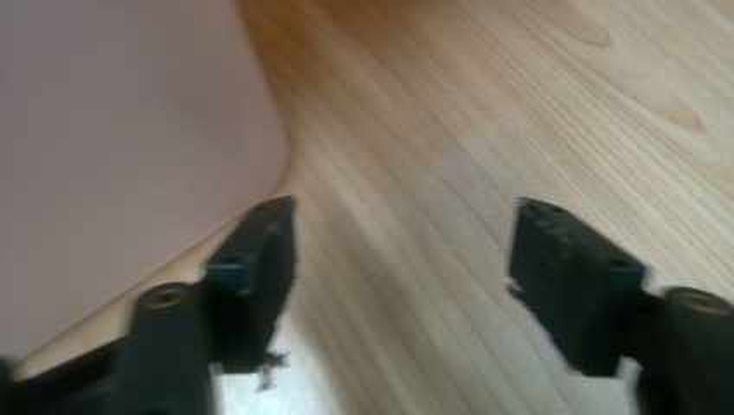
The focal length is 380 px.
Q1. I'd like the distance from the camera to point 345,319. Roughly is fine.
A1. Approximately 0.13 meters

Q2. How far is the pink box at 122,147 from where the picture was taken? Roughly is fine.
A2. Approximately 0.09 meters

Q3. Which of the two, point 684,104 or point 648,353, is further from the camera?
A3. Point 684,104

